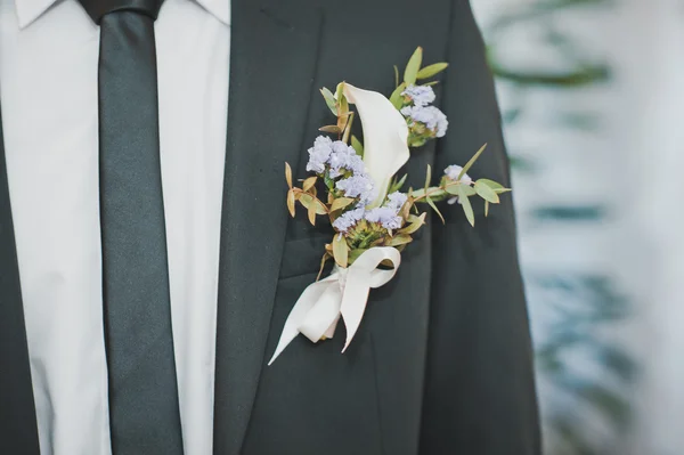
### Depth to the purple flower cluster at 333,157, please.
561 mm.

### Depth to the white satin ribbon at 338,299, please.
593 mm.

### Depth to the small blue flower at 428,118, please.
592 mm.

### Depth to the white calla lily at 380,136, please.
591 mm.

